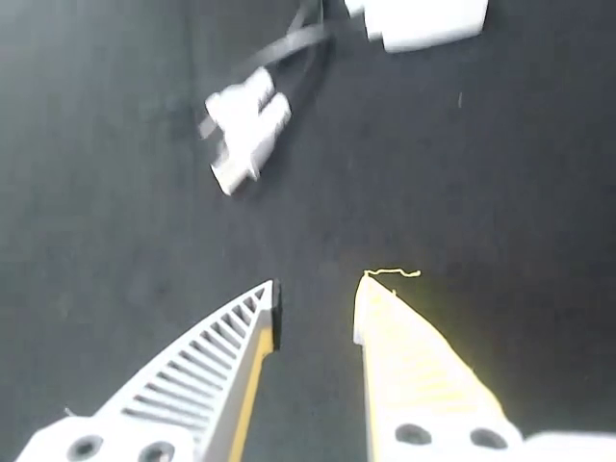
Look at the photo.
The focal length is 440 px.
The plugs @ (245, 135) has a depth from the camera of 220 mm.
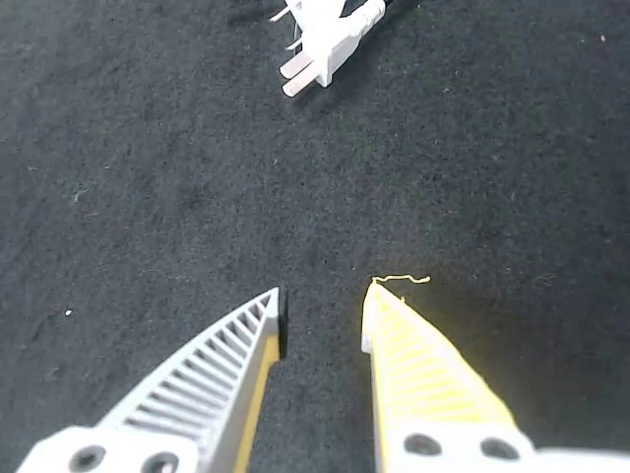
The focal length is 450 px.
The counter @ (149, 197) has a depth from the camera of 187 mm.
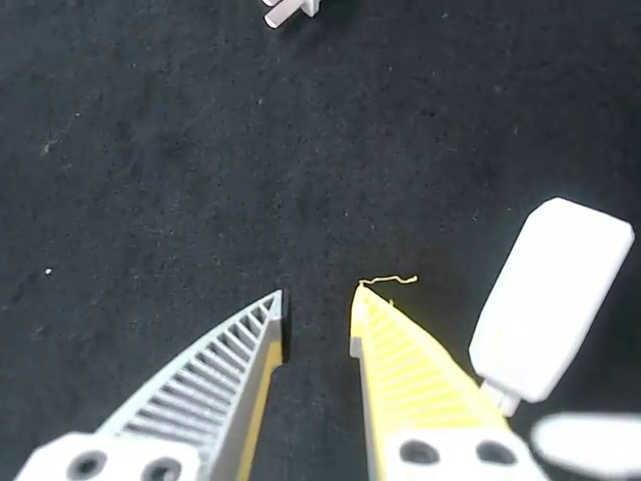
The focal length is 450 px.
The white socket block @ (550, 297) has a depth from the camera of 113 mm.
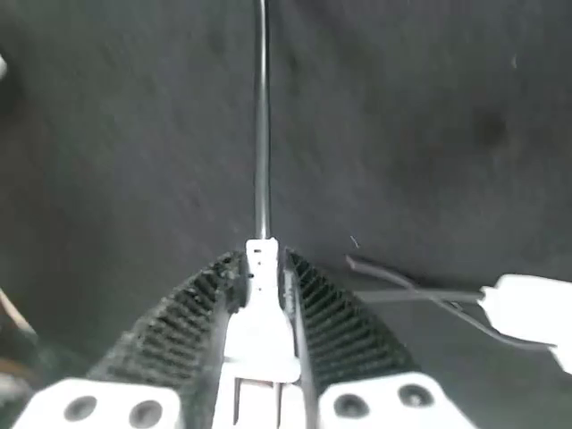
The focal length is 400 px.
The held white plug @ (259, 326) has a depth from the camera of 126 mm.
